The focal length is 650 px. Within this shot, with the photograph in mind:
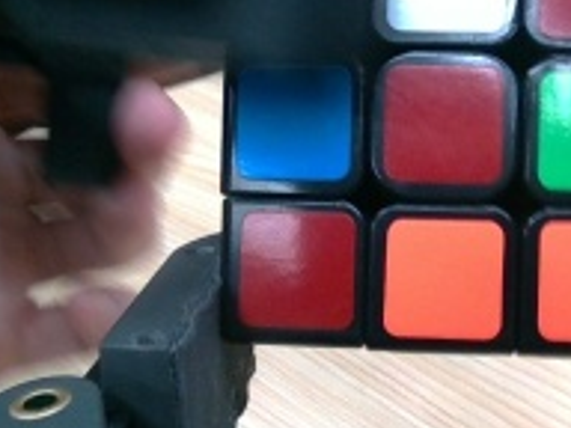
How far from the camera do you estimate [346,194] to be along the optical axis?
0.271ft

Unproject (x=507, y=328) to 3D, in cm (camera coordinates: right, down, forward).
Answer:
(2.8, 1.4, 7.7)

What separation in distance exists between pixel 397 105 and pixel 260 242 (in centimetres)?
2.4

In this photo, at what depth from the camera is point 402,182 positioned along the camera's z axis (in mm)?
81

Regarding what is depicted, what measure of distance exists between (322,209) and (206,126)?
0.373 metres

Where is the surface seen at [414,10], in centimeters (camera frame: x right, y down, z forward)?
(1.6, -2.5, 7.9)

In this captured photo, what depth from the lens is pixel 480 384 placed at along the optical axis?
0.772 ft

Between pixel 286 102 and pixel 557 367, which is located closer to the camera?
pixel 286 102

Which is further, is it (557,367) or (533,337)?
(557,367)

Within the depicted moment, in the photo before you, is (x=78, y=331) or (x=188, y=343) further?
(x=78, y=331)

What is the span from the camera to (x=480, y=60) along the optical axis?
3.07 inches

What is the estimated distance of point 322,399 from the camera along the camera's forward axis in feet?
0.773

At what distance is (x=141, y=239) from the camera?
0.173 m

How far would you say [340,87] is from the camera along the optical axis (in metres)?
0.080

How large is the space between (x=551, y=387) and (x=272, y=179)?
0.632 feet

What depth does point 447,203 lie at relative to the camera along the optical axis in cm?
8.0
